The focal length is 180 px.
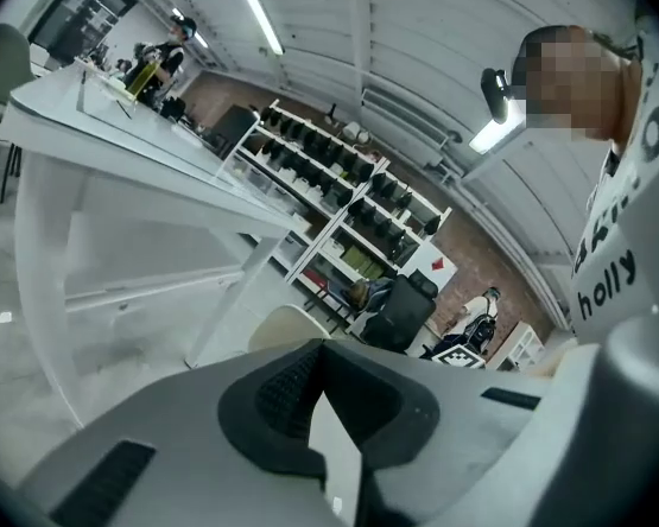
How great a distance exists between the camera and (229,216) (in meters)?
0.255

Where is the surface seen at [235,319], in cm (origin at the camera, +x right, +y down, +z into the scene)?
(-61.4, 38.0, 107.8)

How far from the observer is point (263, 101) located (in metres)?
2.694

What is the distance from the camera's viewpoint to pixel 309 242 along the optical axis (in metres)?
2.192

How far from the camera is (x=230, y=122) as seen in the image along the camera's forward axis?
8.177 feet

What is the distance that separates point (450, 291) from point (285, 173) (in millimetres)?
3027

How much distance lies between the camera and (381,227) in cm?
201.7

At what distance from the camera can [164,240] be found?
0.324 metres

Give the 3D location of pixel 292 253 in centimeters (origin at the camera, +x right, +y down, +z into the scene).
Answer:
(-47.4, -12.8, 226.7)

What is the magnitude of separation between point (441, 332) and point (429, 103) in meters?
3.246

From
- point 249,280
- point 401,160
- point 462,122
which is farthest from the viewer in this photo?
point 401,160

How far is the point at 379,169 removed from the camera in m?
1.996

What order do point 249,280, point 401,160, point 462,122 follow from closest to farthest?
point 249,280, point 462,122, point 401,160

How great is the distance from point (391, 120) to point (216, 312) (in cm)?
283.9

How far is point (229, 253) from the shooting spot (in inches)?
20.37

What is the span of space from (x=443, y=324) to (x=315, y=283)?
2.190 meters

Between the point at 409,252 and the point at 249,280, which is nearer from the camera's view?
the point at 249,280

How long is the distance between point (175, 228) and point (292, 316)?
0.400 metres

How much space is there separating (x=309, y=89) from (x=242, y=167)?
7.345 feet

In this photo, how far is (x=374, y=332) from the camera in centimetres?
132.7

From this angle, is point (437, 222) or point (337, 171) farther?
point (337, 171)

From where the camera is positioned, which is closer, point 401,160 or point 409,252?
point 409,252

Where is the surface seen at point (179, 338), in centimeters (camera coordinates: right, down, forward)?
(-70.9, 37.5, 67.3)
